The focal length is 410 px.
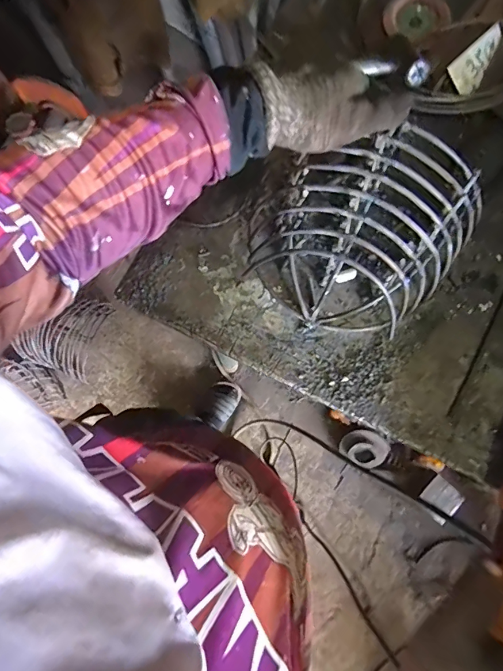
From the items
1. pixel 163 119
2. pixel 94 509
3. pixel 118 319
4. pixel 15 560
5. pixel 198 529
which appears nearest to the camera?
pixel 15 560

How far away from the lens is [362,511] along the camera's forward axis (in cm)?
123.5

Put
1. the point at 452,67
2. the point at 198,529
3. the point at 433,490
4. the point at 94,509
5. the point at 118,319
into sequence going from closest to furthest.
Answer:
1. the point at 94,509
2. the point at 198,529
3. the point at 452,67
4. the point at 433,490
5. the point at 118,319

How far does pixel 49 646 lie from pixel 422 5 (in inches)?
27.99

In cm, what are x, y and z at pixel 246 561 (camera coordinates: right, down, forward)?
(-0.4, 15.2, 27.6)

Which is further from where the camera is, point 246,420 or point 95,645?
point 246,420

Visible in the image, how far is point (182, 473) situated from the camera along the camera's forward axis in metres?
0.30

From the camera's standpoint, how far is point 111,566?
0.596 feet

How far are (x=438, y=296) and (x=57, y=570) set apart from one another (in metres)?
0.44

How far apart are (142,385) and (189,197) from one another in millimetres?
1057

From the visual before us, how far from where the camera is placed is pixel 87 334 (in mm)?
1247

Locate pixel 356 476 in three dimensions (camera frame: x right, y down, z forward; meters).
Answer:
(0.319, 0.428, 1.246)

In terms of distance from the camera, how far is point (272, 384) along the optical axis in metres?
1.29

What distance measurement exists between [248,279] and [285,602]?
302mm

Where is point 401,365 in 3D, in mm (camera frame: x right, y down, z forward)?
(163, 32, 446)

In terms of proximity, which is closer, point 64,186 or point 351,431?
point 64,186

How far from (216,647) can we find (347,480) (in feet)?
3.64

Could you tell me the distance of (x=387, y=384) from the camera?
1.448 feet

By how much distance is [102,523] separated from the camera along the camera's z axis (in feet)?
0.64

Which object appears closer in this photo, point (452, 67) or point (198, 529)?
point (198, 529)

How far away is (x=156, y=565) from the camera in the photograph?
0.629 feet

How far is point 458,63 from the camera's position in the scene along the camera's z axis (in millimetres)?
474

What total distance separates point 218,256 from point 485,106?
35.6cm
